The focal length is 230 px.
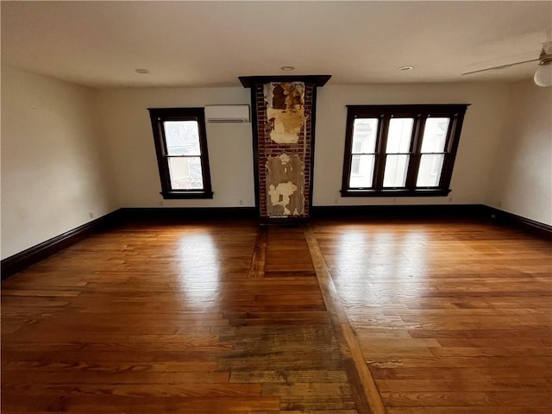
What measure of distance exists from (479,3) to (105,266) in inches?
181

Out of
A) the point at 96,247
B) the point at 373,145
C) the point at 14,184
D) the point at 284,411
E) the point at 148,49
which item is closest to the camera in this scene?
the point at 284,411

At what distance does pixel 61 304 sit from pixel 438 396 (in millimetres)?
3376

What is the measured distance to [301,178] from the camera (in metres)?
4.20

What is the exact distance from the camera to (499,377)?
63.5 inches

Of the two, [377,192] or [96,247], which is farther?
[377,192]

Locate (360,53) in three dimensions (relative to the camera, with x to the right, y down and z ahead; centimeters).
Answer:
(95, -174, 265)

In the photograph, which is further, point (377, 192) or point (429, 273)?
point (377, 192)

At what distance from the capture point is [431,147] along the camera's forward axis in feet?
15.0

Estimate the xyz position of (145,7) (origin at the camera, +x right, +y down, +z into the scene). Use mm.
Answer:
(-933, -1426, 1665)

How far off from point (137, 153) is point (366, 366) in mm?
5024

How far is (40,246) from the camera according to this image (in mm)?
3268

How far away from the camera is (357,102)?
4.34 m

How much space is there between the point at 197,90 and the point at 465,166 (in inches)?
213

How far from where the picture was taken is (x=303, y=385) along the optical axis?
61.4 inches

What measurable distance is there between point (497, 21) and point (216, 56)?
2.63 meters

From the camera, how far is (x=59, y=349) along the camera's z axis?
1.87 meters

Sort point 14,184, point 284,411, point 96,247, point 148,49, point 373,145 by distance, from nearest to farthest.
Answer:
point 284,411, point 148,49, point 14,184, point 96,247, point 373,145

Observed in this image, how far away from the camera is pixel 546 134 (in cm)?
375

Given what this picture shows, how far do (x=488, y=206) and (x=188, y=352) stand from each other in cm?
592

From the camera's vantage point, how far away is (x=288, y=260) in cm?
317

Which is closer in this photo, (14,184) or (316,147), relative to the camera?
(14,184)

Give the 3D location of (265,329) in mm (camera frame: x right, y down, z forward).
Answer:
(-94, 1064, 2033)
